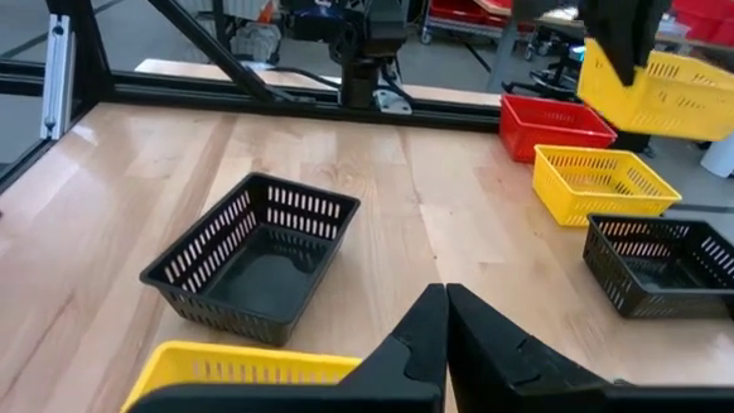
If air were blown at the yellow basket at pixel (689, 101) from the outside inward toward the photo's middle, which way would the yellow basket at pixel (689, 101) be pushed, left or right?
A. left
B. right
A.
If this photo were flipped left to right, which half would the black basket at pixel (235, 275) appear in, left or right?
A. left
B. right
B.
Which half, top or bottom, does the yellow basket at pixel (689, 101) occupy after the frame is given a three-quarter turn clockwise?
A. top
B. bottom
A.
